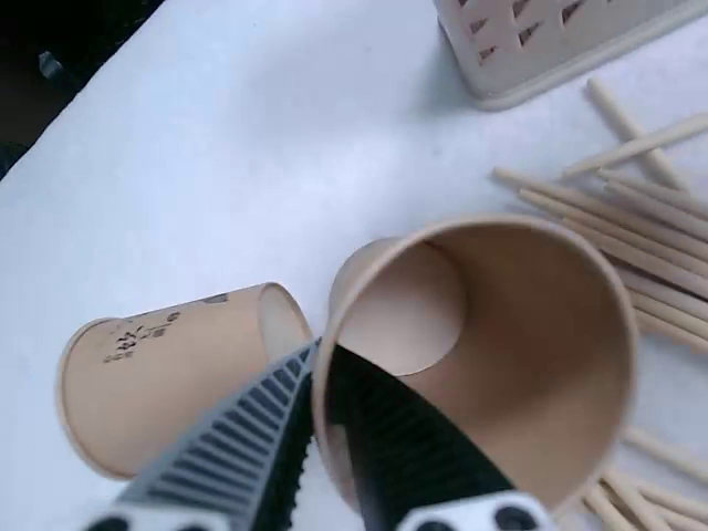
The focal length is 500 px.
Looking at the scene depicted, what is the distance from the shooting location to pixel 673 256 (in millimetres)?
171

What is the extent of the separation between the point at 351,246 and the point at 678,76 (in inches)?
5.61

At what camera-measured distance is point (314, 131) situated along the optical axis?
0.26 meters

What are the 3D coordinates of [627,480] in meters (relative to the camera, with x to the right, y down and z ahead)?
(0.088, 0.070, 0.162)

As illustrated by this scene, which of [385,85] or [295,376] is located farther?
[385,85]

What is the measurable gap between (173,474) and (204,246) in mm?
199

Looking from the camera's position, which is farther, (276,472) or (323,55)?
(323,55)

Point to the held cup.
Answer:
[498,365]

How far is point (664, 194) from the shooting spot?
176 mm

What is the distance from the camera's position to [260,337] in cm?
18.5

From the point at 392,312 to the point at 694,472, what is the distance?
0.363 feet

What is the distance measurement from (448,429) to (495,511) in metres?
0.02

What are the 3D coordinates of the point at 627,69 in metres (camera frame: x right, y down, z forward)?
(0.104, -0.075, 0.192)

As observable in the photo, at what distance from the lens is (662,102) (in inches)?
7.23

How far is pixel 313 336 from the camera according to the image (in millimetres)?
228

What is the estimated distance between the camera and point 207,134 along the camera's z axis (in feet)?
0.96

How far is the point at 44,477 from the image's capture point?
0.934 feet

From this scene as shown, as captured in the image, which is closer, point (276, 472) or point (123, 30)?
point (276, 472)
